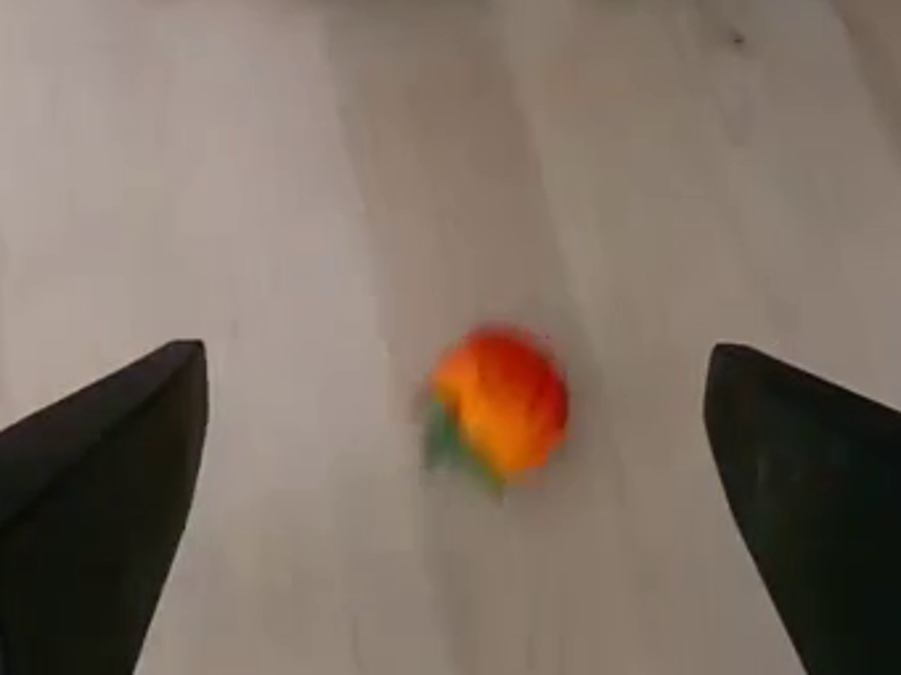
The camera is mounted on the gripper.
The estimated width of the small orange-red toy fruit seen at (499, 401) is 3 centimetres.
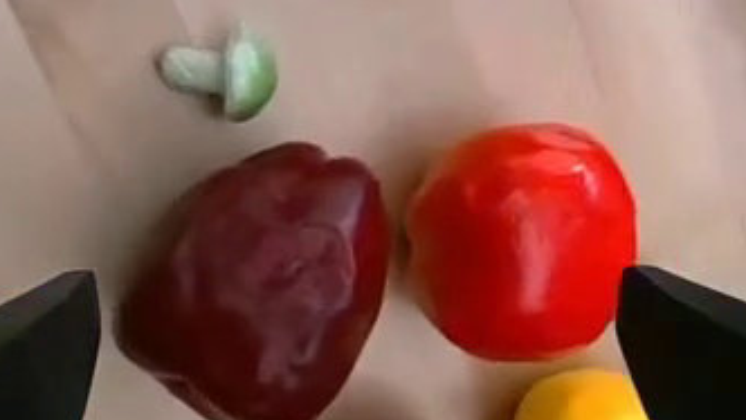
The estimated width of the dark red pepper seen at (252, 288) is 6 centimetres.
